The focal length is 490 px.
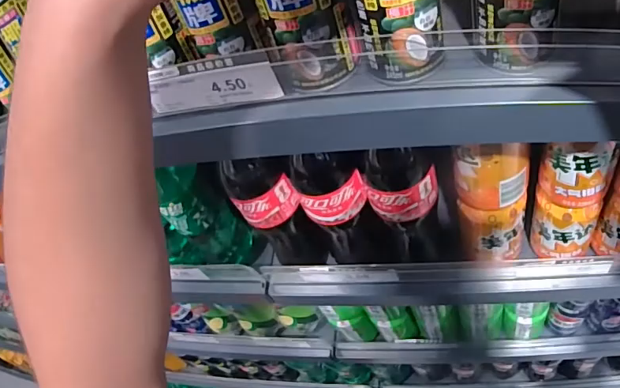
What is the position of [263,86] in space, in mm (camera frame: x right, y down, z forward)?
(-31, -65, 296)

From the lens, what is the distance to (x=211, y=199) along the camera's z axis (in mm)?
504

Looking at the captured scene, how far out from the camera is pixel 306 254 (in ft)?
1.70

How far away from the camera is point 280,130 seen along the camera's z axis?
0.31 meters

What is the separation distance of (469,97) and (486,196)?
13.1cm

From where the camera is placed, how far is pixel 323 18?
26.1 cm

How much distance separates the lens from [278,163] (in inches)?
16.49

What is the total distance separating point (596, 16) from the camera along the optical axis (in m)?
0.28

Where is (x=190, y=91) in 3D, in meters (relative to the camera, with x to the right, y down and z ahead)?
(-0.082, -0.067, 0.312)

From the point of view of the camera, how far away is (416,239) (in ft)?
1.53

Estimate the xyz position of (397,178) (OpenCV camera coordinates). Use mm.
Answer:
(71, -13, 389)

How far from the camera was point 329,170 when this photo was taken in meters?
0.41

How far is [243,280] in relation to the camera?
1.881 ft
